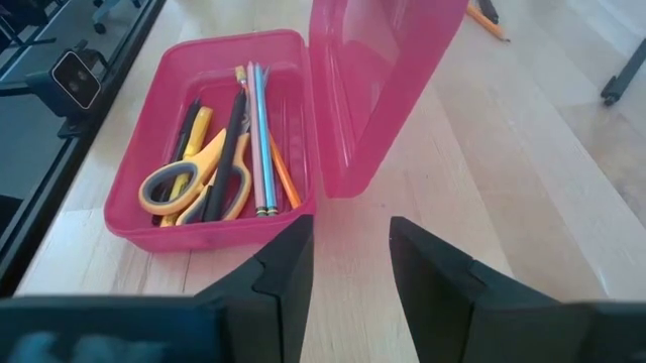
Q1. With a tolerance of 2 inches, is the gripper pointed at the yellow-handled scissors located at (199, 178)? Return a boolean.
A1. False

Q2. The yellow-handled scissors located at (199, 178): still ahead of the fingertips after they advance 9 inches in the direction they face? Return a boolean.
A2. False

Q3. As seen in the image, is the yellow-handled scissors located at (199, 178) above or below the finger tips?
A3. Above

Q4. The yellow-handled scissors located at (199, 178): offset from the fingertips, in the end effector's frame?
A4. Left 4.1 inches, down 1.1 inches, forward 5.3 inches

